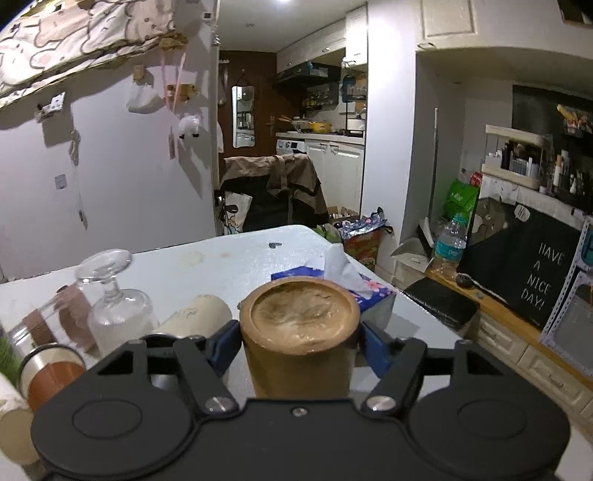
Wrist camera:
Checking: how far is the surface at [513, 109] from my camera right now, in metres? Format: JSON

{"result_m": 1.046}

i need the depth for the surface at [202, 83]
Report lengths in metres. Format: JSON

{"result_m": 0.859}

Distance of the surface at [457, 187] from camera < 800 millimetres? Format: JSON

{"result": false}

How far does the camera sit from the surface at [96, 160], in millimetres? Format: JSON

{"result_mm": 793}

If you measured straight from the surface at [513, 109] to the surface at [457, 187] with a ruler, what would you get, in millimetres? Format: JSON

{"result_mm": 658}

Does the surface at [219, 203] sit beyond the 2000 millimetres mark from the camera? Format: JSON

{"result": false}

